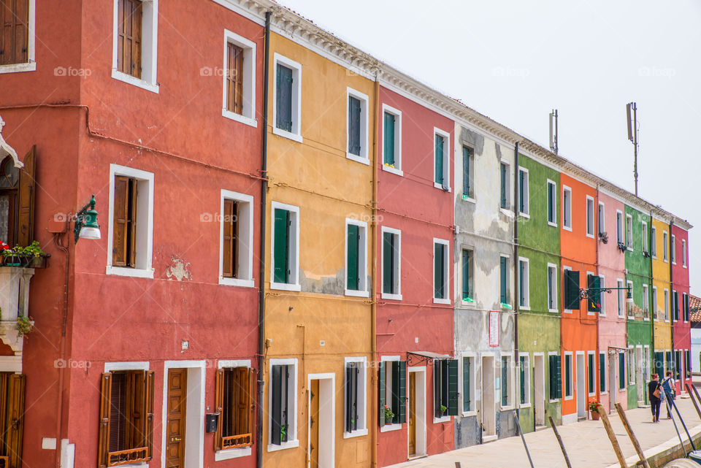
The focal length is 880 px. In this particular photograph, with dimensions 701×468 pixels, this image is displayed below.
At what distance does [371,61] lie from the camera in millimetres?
20047

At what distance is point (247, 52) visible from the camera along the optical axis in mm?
16344

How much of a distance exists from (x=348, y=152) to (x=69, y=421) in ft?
30.8

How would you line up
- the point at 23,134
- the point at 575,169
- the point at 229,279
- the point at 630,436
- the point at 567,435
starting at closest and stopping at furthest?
1. the point at 23,134
2. the point at 229,279
3. the point at 630,436
4. the point at 567,435
5. the point at 575,169

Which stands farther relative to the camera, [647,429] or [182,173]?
[647,429]

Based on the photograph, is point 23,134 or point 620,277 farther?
point 620,277

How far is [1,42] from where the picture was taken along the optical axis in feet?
43.5

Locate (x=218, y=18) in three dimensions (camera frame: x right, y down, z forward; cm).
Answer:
(-233, -381, 1549)

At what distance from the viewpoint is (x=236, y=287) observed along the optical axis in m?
15.8

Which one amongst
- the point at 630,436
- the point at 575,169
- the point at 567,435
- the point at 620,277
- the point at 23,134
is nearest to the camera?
the point at 23,134

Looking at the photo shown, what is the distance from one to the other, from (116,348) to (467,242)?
1383 cm

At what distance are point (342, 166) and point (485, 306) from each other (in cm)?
873

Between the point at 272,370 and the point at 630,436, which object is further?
the point at 630,436

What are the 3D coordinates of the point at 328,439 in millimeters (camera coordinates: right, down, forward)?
(-447, 4269, 18172)

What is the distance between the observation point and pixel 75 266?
1245 cm

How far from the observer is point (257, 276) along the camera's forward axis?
16312 millimetres

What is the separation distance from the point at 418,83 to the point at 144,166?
9.90 m

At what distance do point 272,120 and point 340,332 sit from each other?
16.1ft

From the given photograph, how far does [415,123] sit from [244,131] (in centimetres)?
731

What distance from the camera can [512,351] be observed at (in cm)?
2759

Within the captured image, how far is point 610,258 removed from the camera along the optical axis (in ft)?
126

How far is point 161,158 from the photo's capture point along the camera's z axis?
1411 centimetres

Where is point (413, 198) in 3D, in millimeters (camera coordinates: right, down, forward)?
(1598, -905, 22172)
